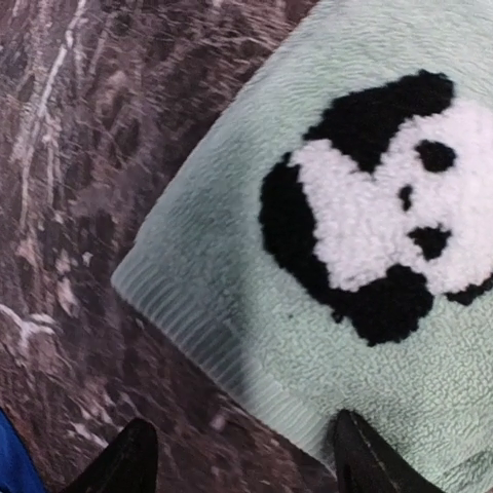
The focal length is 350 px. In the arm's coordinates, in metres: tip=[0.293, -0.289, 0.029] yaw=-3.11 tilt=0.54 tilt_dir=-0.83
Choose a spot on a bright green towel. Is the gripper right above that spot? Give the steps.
Bright green towel: pixel (391, 228)
Going straight down, the gripper lands at: (265, 408)
Error right in the image ~ 0.037 m
Error up in the image ~ 0.058 m
Image right, in the arm's axes = (cos(yaw), sin(yaw)) = (cos(-3.11), sin(-3.11)) = (-1.000, -0.032)
Image up, in the arm's axes = (-sin(yaw), cos(yaw)) = (0.032, -1.000)
Move = error right * image right + error up * image up = 0.037 * (-1.000, -0.032) + 0.058 * (0.032, -1.000) = (-0.035, -0.059) m
New position = tip + move = (0.293, -0.289) + (-0.035, -0.059) = (0.258, -0.348) m
Length of the move = sqrt((-0.035)**2 + (-0.059)**2) = 0.069 m
Lined up (within 0.02 m)? 0.069 >= 0.02, so no
